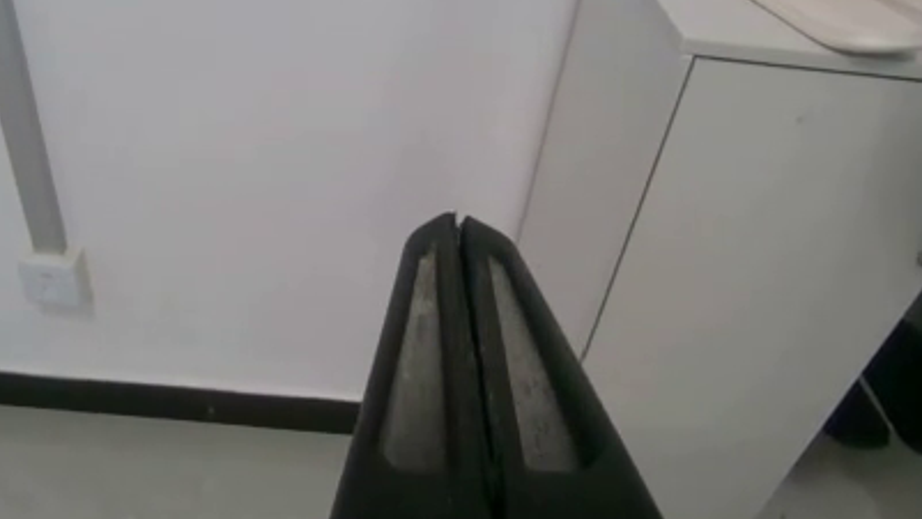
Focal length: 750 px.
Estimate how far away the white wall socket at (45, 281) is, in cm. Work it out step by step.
Physical span ~ 7.0 cm
Endpoints: (22, 284), (86, 276)
Apparent span = sqrt((86 - 22)**2 + (284 - 276)**2) = 64 px
Distance from the camera = focal length * physical span / apparent span = 750 * 7.0 / 64 = 82.0 cm
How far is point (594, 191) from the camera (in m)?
0.544
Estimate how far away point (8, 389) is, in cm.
91.8
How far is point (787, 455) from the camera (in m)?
0.630
